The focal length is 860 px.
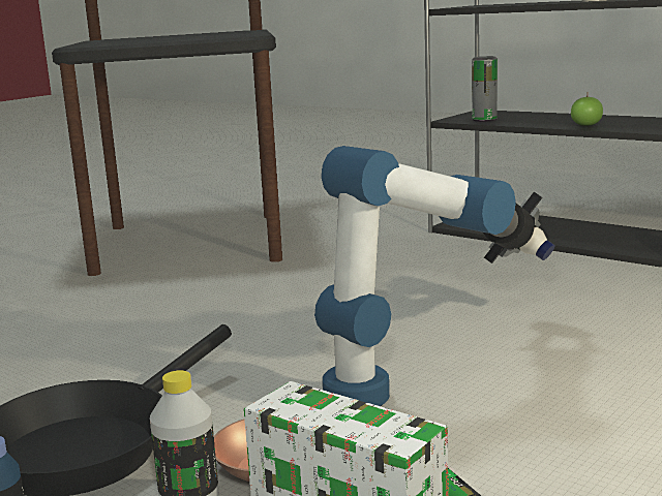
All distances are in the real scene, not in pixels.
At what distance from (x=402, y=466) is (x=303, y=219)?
1531 millimetres

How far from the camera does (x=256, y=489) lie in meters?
0.73

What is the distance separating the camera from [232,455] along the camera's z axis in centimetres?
101.9

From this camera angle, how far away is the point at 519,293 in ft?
5.07

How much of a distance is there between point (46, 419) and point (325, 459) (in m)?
0.59

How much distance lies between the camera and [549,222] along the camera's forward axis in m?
1.95

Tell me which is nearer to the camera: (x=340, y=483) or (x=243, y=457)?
(x=340, y=483)

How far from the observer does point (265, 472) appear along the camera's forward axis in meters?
0.72

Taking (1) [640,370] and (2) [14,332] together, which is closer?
(1) [640,370]

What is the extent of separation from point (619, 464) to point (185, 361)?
56.9 centimetres

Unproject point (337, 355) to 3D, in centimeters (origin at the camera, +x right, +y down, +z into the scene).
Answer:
(0.9, 14.3, 114.4)

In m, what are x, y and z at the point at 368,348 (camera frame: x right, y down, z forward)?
(0.049, 0.132, 1.136)

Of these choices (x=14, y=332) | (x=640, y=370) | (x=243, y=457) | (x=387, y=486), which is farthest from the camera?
(x=14, y=332)

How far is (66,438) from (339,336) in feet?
1.23

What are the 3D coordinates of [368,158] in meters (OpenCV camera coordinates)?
(0.046, -0.110, 1.061)

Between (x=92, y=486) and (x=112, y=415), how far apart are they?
18.0cm

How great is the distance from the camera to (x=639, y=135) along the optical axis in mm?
1614

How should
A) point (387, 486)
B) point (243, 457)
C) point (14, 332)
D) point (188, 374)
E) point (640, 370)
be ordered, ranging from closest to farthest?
point (387, 486)
point (188, 374)
point (243, 457)
point (640, 370)
point (14, 332)

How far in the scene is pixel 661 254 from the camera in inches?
66.27

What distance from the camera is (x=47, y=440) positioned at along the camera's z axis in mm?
1088

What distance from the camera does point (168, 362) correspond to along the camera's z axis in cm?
132.2

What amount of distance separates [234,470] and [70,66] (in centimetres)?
100.6
